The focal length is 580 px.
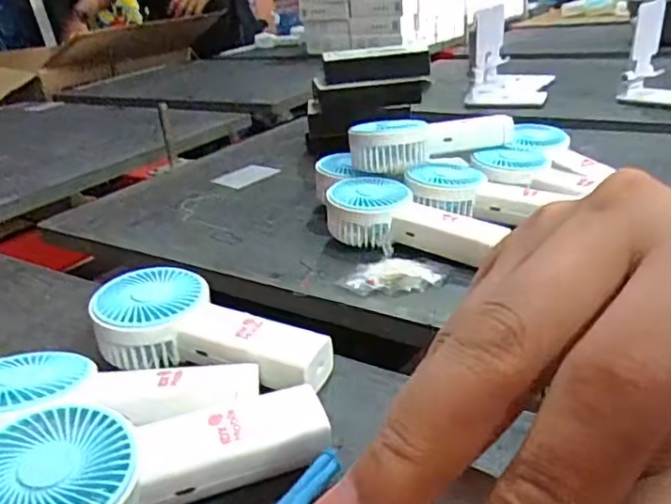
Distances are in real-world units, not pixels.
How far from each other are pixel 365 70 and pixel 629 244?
0.541 metres

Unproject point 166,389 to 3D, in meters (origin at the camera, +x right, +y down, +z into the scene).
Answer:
(-0.077, 0.062, 0.263)

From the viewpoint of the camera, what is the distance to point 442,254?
406mm

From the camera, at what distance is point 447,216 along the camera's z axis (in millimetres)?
411

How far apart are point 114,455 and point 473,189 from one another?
315 mm

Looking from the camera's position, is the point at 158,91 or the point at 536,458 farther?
the point at 158,91

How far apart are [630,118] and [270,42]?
130.1cm

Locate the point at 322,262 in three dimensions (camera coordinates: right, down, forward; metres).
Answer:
(-0.009, 0.008, 0.424)

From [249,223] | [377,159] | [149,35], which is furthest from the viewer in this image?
[149,35]

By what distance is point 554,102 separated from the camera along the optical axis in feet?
2.653

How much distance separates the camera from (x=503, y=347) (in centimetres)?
11.1

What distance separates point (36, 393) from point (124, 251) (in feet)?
0.820

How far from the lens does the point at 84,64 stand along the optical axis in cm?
143.8

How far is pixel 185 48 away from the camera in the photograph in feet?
5.506

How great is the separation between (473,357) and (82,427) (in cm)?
18.1

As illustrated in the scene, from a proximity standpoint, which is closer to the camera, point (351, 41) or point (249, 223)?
point (249, 223)

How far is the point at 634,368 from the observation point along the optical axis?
9.6 cm

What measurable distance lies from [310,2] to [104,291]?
133.2 centimetres

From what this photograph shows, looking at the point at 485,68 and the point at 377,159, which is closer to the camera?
the point at 377,159

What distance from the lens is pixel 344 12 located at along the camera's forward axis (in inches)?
56.75

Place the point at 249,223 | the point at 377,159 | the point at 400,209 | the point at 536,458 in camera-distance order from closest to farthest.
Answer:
1. the point at 536,458
2. the point at 400,209
3. the point at 377,159
4. the point at 249,223

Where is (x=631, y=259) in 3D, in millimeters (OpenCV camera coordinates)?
(61, 1, 119)

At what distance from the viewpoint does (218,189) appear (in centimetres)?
60.4
